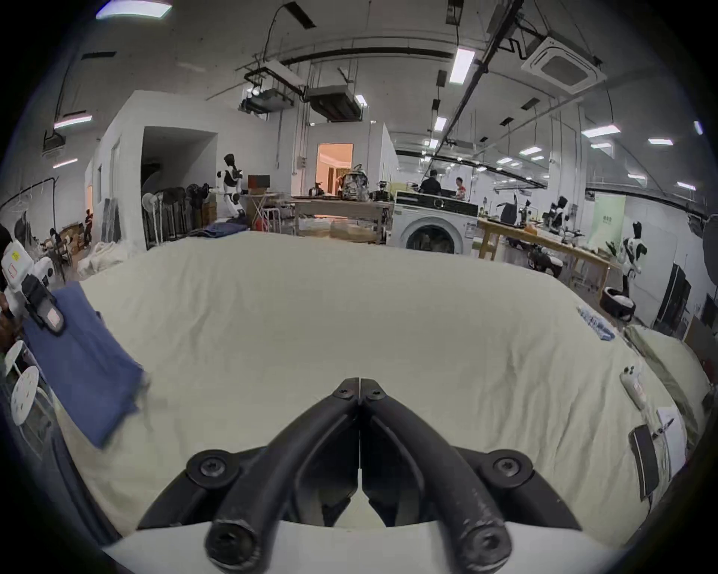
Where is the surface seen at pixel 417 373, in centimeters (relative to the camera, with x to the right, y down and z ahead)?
(8.6, 12.7, 28.7)

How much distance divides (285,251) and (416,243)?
98.2 centimetres

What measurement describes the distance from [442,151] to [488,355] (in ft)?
29.115

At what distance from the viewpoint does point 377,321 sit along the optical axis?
0.403m

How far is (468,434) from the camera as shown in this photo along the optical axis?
19.3cm

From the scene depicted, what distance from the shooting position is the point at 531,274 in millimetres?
801

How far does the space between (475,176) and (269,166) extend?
7069 millimetres

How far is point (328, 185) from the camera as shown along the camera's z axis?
20.333ft

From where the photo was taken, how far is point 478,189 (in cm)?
651.7

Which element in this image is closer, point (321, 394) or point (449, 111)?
point (321, 394)

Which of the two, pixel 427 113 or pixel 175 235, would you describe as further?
pixel 427 113

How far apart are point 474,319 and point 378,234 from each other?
1.359m

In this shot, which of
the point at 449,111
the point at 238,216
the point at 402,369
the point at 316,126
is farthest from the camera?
the point at 449,111

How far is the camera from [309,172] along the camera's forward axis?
5.872 m

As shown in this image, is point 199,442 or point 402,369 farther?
point 402,369

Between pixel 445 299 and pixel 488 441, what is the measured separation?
0.367 m

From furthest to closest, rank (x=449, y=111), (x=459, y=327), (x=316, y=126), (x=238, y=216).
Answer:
(x=449, y=111)
(x=316, y=126)
(x=238, y=216)
(x=459, y=327)

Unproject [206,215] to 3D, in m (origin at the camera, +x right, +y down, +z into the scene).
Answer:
(-3.381, -1.586, 3.776)

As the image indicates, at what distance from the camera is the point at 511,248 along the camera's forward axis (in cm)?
504.5

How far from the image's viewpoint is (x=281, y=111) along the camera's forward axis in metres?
4.562

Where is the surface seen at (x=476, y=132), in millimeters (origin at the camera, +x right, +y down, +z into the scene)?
(4792, -6313, 6294)

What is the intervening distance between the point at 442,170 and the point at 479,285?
8.079 metres

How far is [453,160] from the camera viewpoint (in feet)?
21.688
